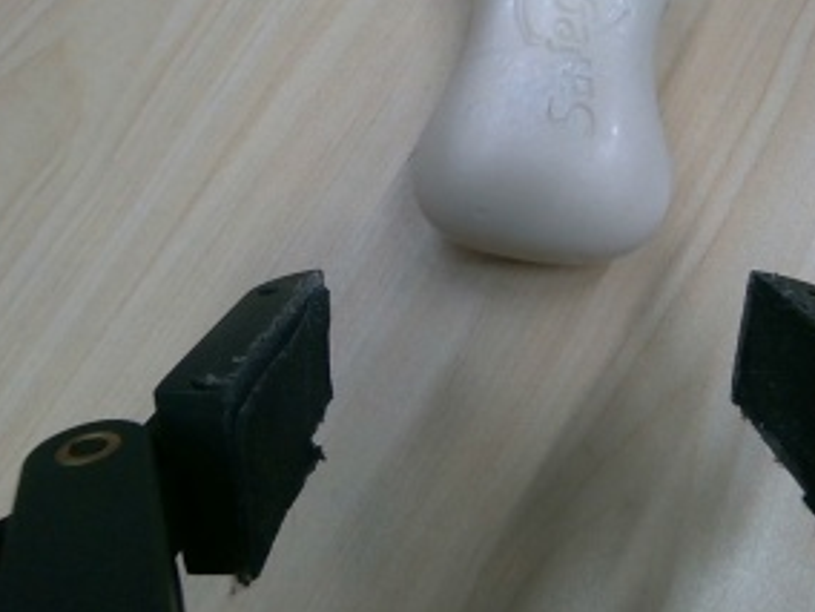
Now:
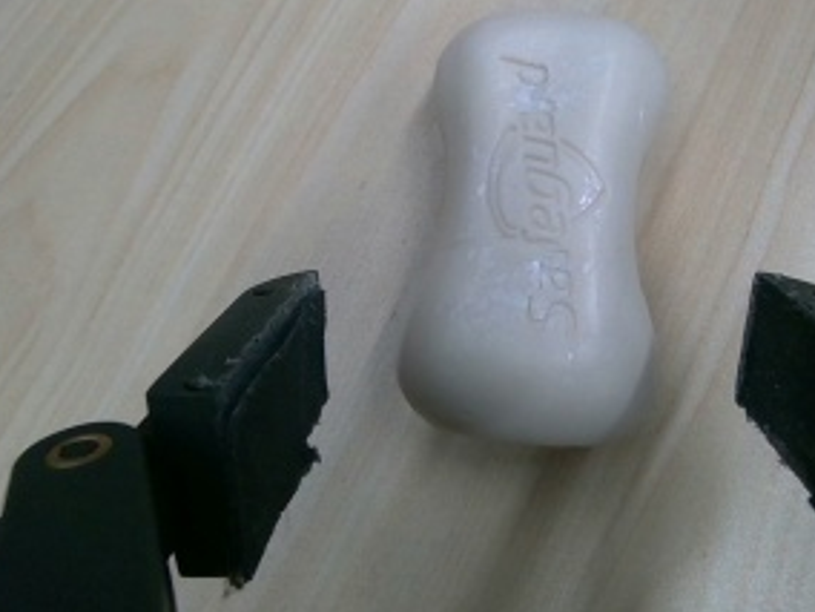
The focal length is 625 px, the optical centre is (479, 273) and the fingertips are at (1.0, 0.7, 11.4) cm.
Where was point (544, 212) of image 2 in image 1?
[569, 25]
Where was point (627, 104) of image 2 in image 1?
out of view
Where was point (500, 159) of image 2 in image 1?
out of view
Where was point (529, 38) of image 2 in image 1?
out of view
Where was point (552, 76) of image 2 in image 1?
out of view
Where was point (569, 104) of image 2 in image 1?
out of view
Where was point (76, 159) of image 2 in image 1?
[108, 3]
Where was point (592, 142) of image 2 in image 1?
out of view
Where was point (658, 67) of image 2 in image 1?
out of view
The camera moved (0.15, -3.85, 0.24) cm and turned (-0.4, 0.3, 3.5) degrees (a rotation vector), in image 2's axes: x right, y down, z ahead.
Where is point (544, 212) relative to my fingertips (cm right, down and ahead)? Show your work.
Same point in image 1: (569, 25)
Lens distortion: small
With the camera's turn undone = (569, 25) rotated by (0.4, -0.3, -3.5) degrees = (550, 15)
Disparity in y = 15 - 212 = -197 px
Pixels from centre = 15 - 273 = -258 px
Depth = (focal length * move down - pixels from centre * move ahead) / disparity = (625 * (-3.85) - (-258) * 0.24) / (-197) = (-2406.25 - (-61.92)) / (-197) = -2344.33 / (-197) = 11.9 cm
Right of the camera = (x - centre x) * depth / focal length = (544 - 479) * 11.9 / 625 = 1.2 cm
Down from the camera = (y - centre y) * depth / focal length = (212 - 273) * 11.9 / 625 = -1.2 cm
Offset = (right, down, depth) - fingertips = (1.2, -1.2, 11.9) - (1.0, 0.7, 11.4) = (0.2, -1.9, 0.5) cm
Between the fingers? maybe
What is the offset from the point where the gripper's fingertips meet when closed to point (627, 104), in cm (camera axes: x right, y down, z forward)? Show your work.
Same point in image 1: out of view, so can't triangulate
Depth by eye: about 12.6 cm
Right of the camera = (x - centre x) * depth / focal length = (627 - 479) * 12.6 / 625 = 3.0 cm
Down from the camera = (y - centre y) * depth / focal length = (104 - 273) * 12.6 / 625 = -3.4 cm
Offset = (right, down, depth) - fingertips = (3.0, -3.4, 12.6) - (1.0, 0.7, 11.4) = (2.0, -4.1, 1.2) cm
Between the fingers? no
